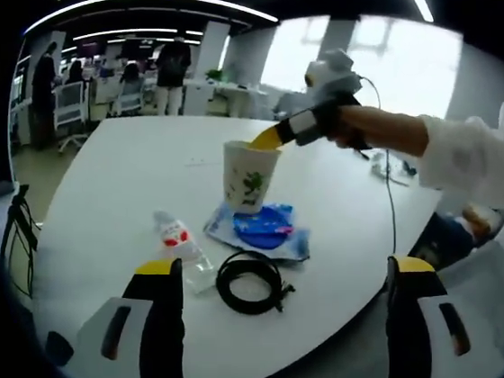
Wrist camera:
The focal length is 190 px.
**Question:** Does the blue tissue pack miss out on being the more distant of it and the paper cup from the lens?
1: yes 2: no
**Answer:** 2

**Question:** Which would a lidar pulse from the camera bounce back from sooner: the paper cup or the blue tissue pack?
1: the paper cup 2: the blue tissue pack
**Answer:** 1

